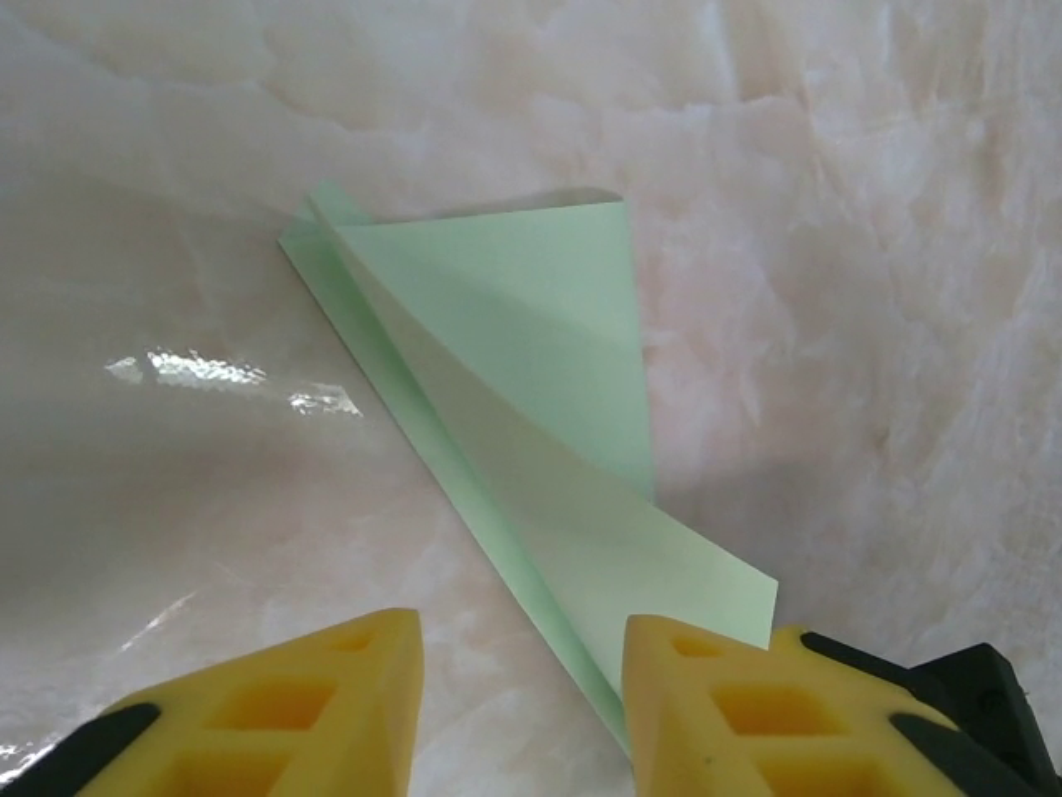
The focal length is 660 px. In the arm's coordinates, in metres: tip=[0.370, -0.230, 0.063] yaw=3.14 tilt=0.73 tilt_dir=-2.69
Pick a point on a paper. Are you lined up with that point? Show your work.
Paper: at (531, 366)
Spot straight below the gripper: (381, 549)
Offset right in the picture ≈ 0.036 m
Offset up in the picture ≈ 0.034 m
Picture right, in the arm's axes = (cos(yaw), sin(yaw)) = (cos(3.14), sin(3.14)) = (-1.000, 0.002)
Picture up, in the arm's axes = (-sin(yaw), cos(yaw)) = (-0.002, -1.000)
Move = offset right × picture right + offset up × picture up = 0.036 × (-1.000, 0.002) + 0.034 × (-0.002, -1.000) = (-0.036, -0.034) m
Goal = tip + move = (0.370, -0.230) + (-0.036, -0.034) = (0.334, -0.264) m
Distance to move = √((-0.036)² + (-0.034)²) = 0.050 m
Lined up (within 0.02 m)? 0.050 ≥ 0.02, so no
